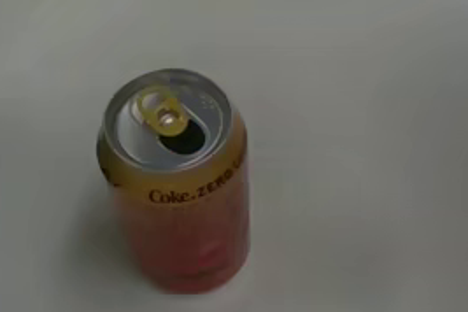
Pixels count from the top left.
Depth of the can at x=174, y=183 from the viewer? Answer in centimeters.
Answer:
28.5 centimeters.
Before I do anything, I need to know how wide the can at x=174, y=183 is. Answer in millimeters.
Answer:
62 millimeters.
